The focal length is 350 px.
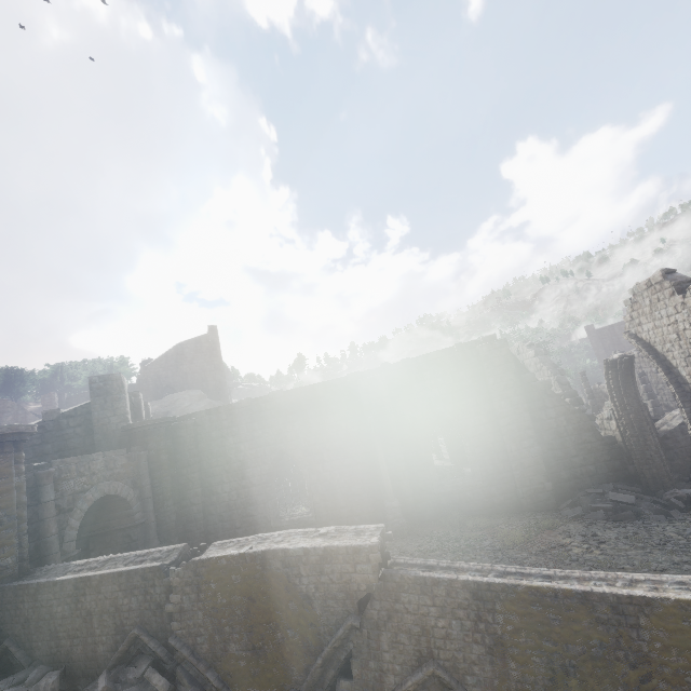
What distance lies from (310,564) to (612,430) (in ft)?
46.7

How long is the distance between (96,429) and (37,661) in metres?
9.39

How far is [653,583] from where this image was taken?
5695 mm

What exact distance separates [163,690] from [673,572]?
11.7m

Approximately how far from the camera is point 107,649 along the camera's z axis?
7.66 metres

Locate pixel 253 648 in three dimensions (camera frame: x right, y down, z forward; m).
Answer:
(-1.74, 5.71, 6.52)

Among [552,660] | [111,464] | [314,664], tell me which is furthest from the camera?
[111,464]

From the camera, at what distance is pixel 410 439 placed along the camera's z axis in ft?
50.9

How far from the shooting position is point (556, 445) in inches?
572

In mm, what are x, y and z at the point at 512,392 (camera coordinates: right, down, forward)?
(7171, 2019, 14852)

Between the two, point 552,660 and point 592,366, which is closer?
point 552,660

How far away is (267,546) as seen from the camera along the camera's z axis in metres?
6.84

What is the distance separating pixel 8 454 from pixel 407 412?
44.8ft

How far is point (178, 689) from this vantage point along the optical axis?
6.68 meters

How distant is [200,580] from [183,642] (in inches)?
51.2

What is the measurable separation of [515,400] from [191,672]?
13.7m

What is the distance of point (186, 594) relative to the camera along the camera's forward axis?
6.98 m

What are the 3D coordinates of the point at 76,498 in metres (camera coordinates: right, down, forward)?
(-9.21, 5.22, 11.81)

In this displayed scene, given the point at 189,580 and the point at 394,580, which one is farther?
the point at 189,580

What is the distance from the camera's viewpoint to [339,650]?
6.06 metres

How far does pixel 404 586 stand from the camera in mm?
5957

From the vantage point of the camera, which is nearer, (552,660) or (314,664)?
(552,660)

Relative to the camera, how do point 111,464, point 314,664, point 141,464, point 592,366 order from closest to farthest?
point 314,664
point 111,464
point 141,464
point 592,366
